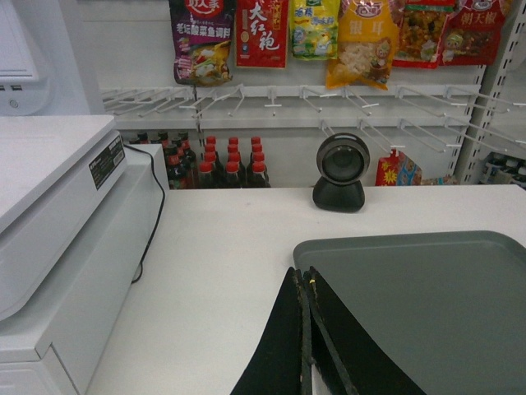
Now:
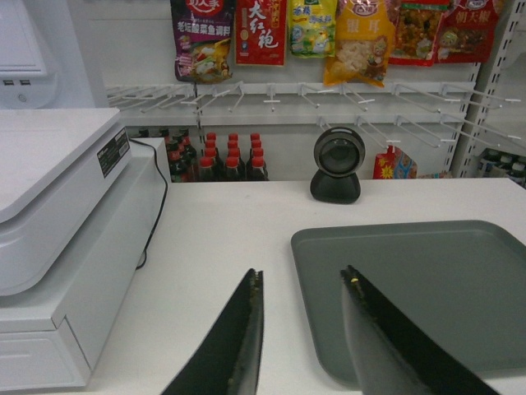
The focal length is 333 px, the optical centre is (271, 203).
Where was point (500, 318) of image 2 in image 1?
[516, 339]
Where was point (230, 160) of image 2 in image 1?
[230, 165]
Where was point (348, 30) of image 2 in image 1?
[350, 31]
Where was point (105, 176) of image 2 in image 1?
[98, 188]
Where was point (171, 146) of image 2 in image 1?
[170, 150]
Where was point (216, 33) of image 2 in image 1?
[216, 35]
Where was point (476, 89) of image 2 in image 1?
[481, 92]
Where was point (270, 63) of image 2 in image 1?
[271, 66]
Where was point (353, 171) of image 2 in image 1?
[358, 179]
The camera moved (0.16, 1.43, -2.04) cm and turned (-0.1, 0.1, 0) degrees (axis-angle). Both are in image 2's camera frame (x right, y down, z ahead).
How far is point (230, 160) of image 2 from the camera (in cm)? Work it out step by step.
Match in image 1: (230, 165)
Lens distortion: small
With the camera's turn undone = (230, 165) rotated by (0.1, -0.1, 0) degrees = (229, 164)
Parallax in y = 164 - 160 = 4 px, too small to triangulate
Depth by eye: about 86.5 cm
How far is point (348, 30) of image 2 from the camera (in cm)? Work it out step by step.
Match in image 1: (350, 31)
Lens distortion: small
With the camera's turn undone = (350, 31) rotated by (0.1, -0.1, 0) degrees = (349, 30)
Parallax in x = 349 - 348 = 1 px, too small to triangulate
Depth by eye: about 91.0 cm
